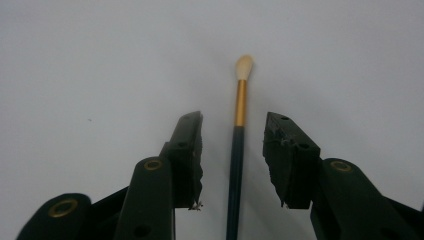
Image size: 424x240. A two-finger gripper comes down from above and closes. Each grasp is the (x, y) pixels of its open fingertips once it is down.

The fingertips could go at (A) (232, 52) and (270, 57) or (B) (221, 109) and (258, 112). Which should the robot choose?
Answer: B

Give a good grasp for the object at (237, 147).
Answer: [[216, 127], [260, 132]]

